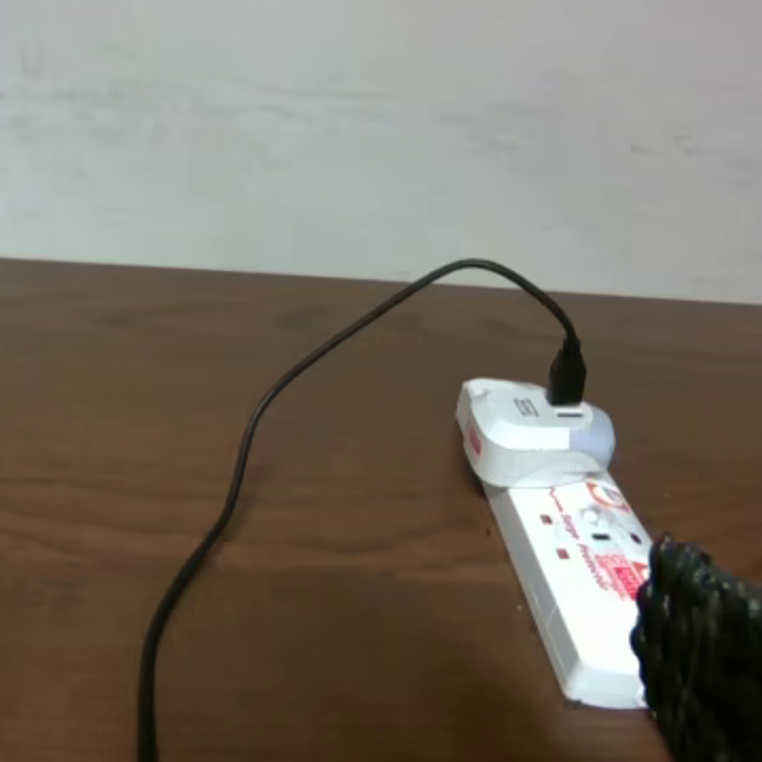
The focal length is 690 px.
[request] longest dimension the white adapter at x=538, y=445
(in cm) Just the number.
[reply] 15.2
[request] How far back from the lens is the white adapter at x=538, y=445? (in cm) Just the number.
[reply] 32.9
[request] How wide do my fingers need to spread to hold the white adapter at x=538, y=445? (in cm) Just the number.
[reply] 6.2
